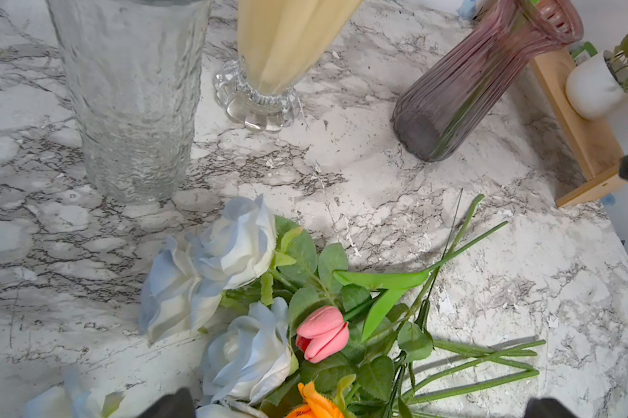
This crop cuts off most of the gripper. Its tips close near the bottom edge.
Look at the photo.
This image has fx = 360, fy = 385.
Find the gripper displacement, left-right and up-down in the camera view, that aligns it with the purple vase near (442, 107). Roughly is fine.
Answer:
right by 0.10 meters, then up by 0.00 meters
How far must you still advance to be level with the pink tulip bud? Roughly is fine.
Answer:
roughly 0.13 meters
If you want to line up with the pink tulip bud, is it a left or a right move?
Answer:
left
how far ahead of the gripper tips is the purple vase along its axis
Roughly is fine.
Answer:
roughly 0.35 meters
